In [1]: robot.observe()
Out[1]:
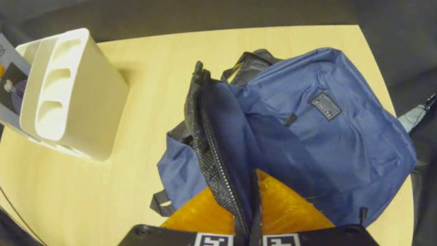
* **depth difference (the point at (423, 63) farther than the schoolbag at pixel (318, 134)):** 83 millimetres
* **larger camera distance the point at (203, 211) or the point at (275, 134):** The point at (275, 134)
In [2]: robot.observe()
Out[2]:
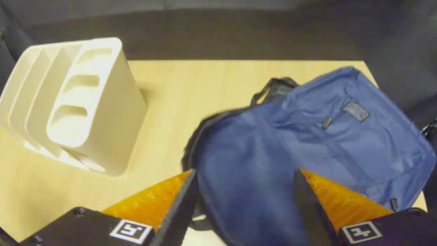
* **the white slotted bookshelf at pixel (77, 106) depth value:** 356 millimetres
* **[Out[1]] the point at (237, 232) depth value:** 86 millimetres
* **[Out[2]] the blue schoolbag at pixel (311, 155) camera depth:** 342 millimetres
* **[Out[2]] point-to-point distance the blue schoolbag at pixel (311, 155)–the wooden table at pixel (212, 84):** 315 millimetres
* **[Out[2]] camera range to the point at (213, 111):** 505 millimetres
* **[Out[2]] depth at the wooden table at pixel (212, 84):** 559 millimetres
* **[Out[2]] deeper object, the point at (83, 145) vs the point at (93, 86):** The point at (93, 86)
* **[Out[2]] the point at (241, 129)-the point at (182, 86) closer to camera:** The point at (241, 129)
